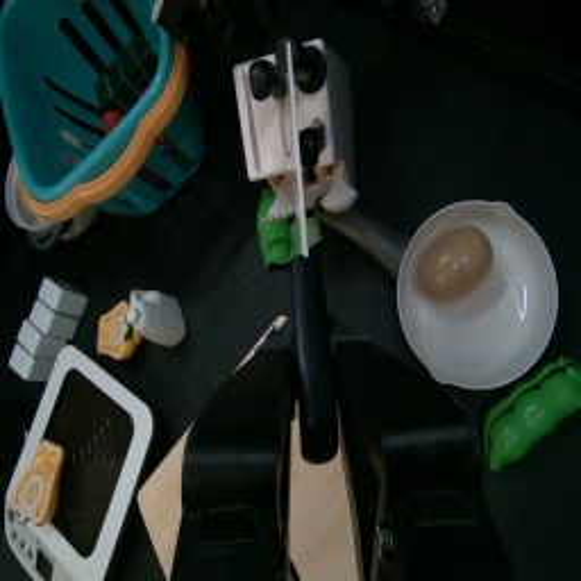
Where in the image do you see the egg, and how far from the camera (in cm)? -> (x=466, y=273), 27.2cm
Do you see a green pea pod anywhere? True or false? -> True.
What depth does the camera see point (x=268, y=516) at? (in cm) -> 7.2
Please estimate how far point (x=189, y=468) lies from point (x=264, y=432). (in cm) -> 1.6
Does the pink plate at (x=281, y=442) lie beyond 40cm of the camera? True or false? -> Not in view.
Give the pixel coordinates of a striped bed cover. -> Not in view.
